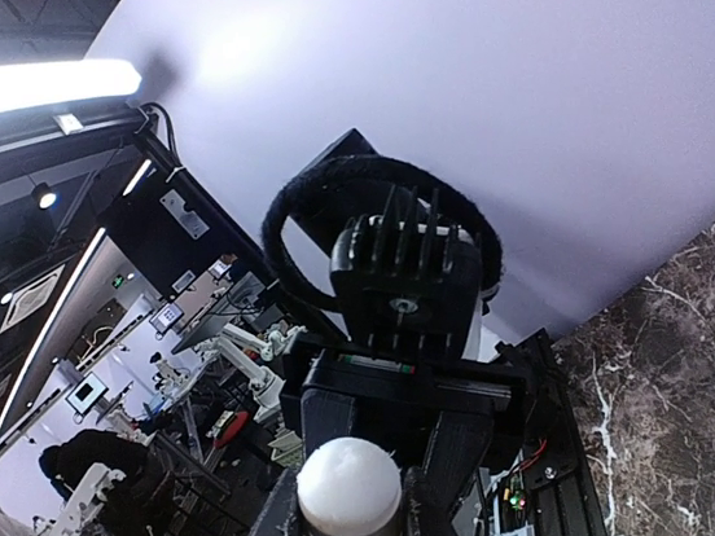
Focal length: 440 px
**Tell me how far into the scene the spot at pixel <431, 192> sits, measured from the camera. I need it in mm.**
105 mm

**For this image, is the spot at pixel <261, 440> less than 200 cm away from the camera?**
Nope

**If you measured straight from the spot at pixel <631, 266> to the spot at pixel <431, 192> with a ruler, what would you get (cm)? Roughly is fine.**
68 cm

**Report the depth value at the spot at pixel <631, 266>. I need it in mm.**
631 mm

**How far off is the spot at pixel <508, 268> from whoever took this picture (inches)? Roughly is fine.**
27 in

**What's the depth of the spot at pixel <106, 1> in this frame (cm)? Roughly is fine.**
237 cm

